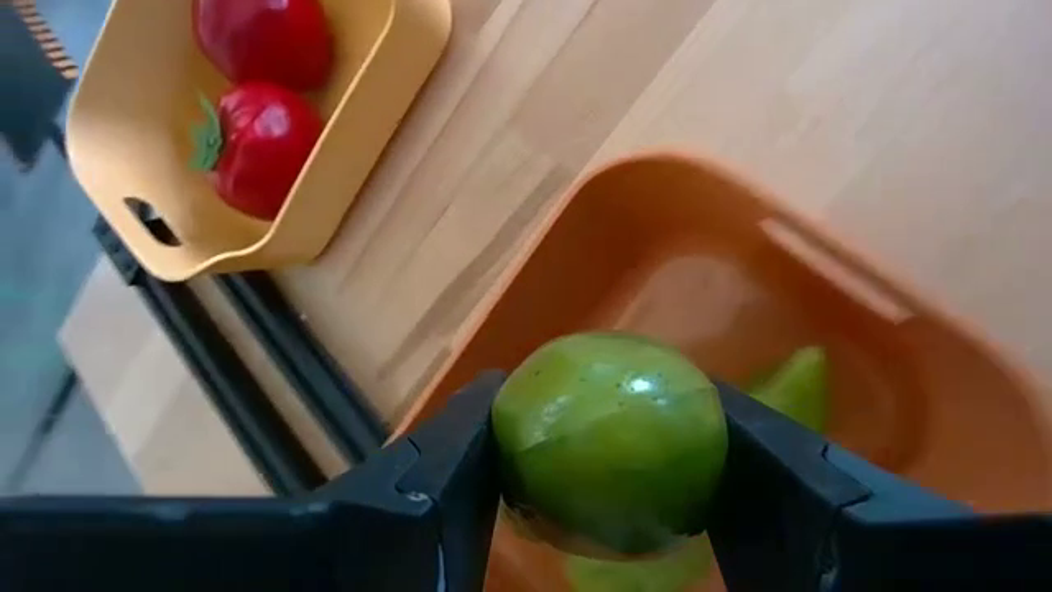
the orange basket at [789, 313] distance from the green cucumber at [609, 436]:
167 mm.
